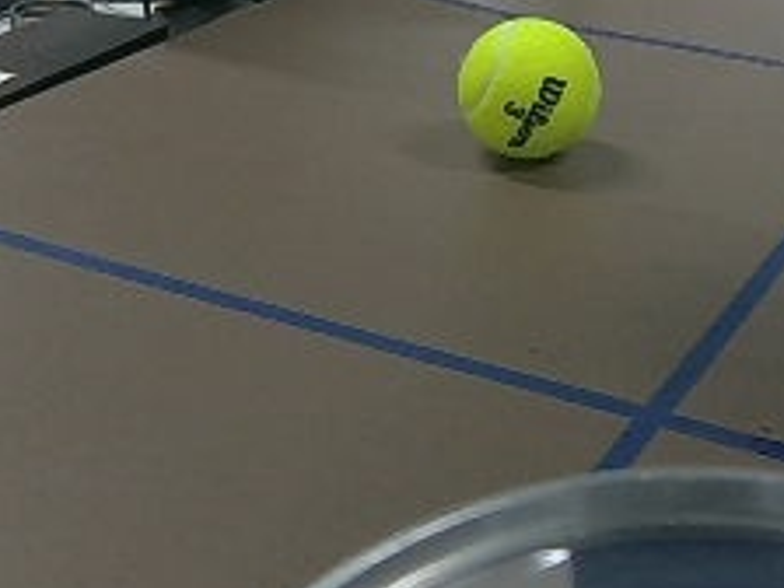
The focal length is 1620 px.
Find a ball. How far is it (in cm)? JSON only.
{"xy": [526, 75], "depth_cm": 75.6}
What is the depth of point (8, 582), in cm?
46.3
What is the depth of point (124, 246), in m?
0.673
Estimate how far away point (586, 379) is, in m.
0.590
